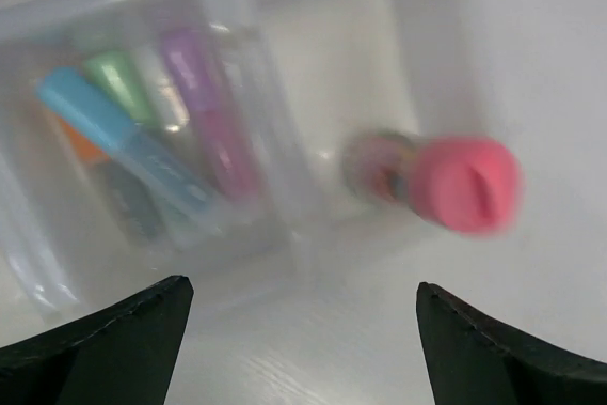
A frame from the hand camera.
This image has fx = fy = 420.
In this image, which is closer: the blue marker located at (65,91) or the pink marker located at (461,182)? -> The pink marker.
For my lab report, what is the width of the pink marker located at (461,182)? -> 3.5 cm.
distance the blue marker located at (65,91) and the pink marker located at (461,182) -> 20.1 cm.
